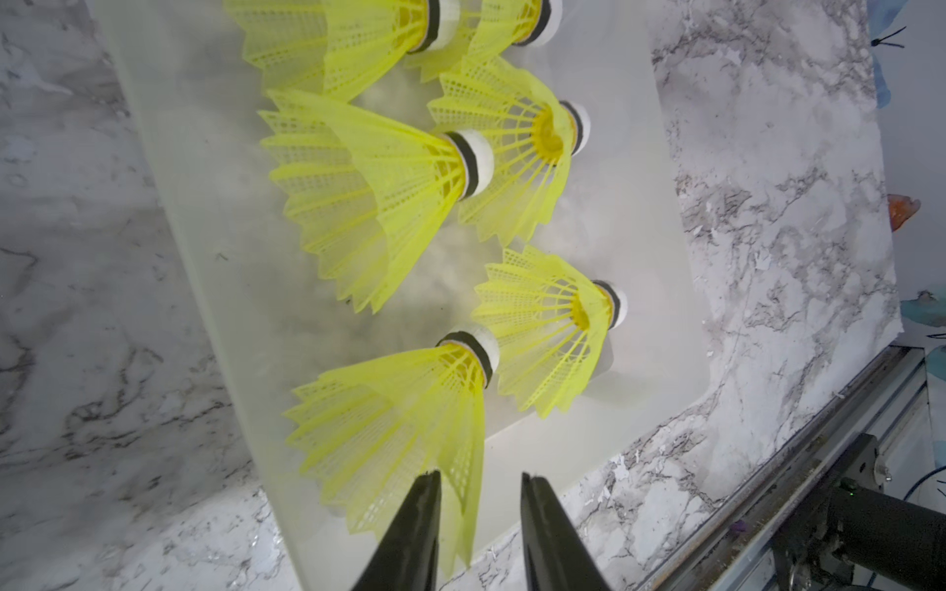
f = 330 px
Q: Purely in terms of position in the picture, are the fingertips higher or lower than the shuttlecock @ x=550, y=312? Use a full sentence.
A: In the picture, the fingertips appear lower than the shuttlecock @ x=550, y=312.
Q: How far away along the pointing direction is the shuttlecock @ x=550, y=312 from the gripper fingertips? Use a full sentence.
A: The approach-axis offset between the TCP and the shuttlecock @ x=550, y=312 is 0.065 metres.
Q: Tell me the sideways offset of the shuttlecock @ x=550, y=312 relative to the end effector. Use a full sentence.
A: Measured left/right from the fingertips, the shuttlecock @ x=550, y=312 sits 0.032 metres right.
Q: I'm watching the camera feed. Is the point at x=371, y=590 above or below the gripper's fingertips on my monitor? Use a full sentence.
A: The point at x=371, y=590 appears below the gripper's fingertips in the picture.
